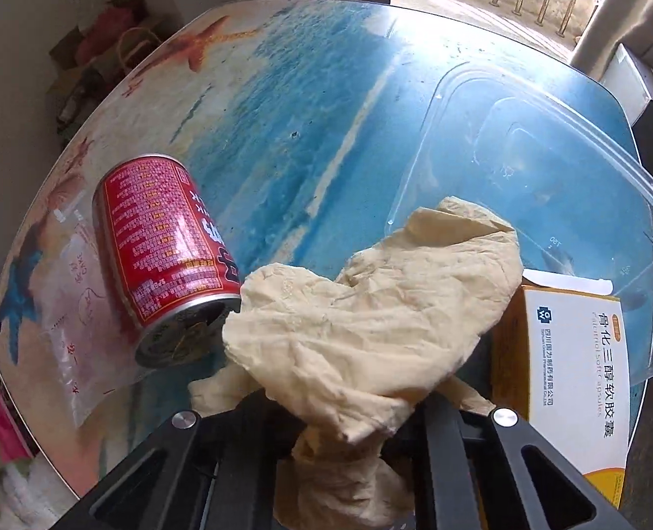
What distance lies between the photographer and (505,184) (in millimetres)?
187

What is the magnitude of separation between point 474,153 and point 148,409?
0.29 meters

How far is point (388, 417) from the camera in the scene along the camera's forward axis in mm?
65

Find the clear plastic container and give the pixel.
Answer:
(592, 210)

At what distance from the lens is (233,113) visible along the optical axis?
9.37 inches

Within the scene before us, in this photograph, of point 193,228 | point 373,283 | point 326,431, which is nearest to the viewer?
point 326,431

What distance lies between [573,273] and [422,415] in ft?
0.56

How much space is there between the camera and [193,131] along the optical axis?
9.35 inches

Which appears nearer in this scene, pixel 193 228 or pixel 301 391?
pixel 301 391

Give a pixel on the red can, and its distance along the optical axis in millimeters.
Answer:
(161, 250), 118 millimeters

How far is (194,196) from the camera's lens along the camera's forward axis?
14.4 centimetres

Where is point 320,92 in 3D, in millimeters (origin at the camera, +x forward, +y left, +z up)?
(234, 6, 147)

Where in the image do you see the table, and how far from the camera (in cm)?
(294, 96), 23.6 cm

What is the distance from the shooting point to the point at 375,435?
0.07 m

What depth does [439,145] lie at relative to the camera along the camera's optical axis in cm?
20.3

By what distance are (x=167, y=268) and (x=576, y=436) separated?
0.19 meters

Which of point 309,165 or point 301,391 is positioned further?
point 309,165

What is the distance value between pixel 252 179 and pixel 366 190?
0.267 feet

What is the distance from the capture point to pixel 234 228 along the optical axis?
19.9cm

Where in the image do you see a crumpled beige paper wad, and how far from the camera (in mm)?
(374,315), 83 mm

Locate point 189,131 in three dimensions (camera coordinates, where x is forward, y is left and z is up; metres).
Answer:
(0.239, 0.124, 0.119)
